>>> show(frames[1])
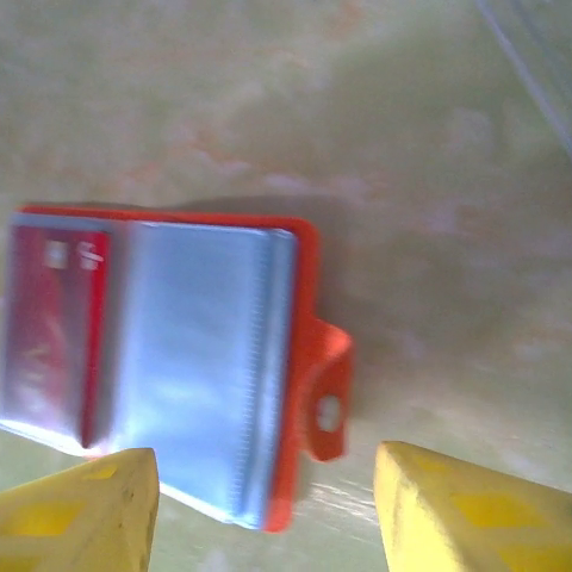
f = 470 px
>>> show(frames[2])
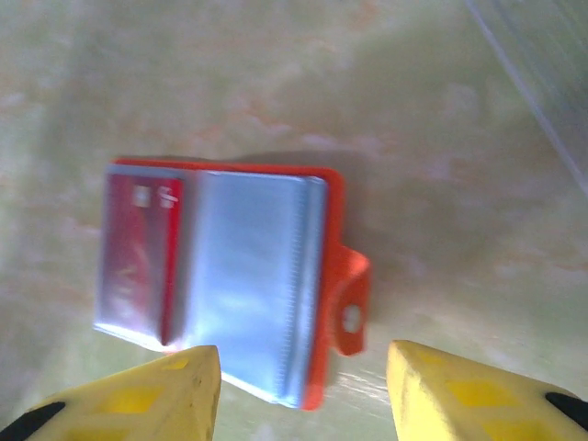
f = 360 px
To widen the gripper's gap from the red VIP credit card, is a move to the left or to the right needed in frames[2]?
right
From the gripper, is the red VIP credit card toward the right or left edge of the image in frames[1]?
left
